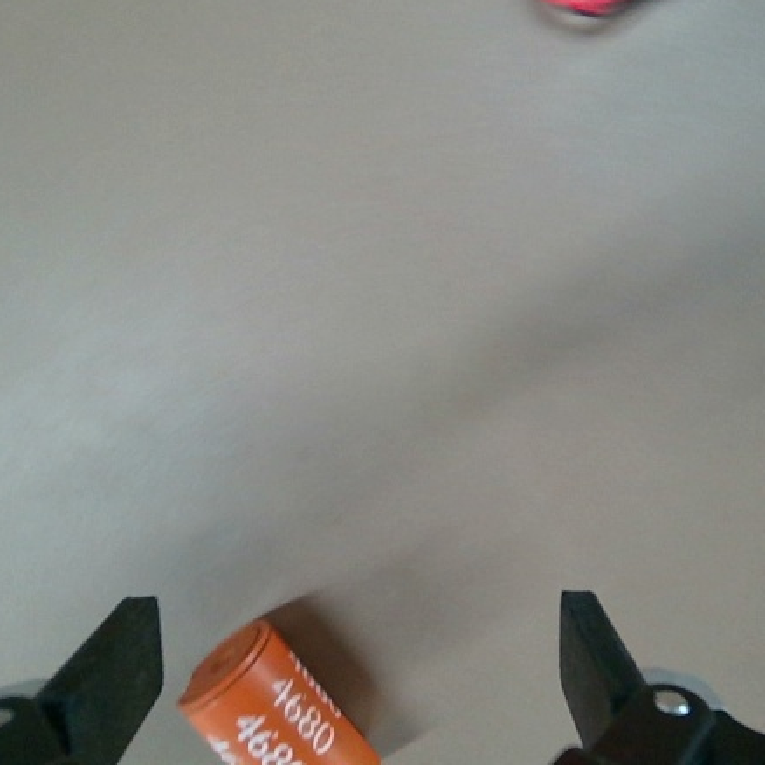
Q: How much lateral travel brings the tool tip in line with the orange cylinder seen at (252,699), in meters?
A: 0.050 left
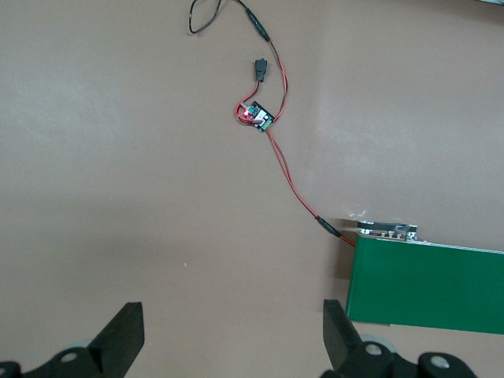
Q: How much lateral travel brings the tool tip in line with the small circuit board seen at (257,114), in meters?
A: 0.016 right
